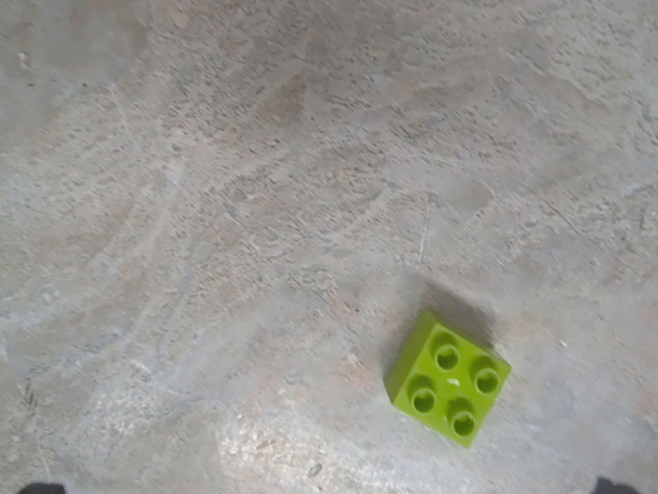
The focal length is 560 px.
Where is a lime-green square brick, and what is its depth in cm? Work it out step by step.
Location: (444, 382)
Edges: (401, 353), (493, 405)
Span in pixels = √((493 − 401)² + (405 − 353)²) = 106 px
Actual span ≈ 3.4 cm
Distance from the camera = focal length × actual span ÷ span in pixels = 560 × 3.4 ÷ 106 = 18.0 cm
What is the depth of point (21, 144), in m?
0.191
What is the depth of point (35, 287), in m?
0.195
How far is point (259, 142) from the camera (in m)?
0.195
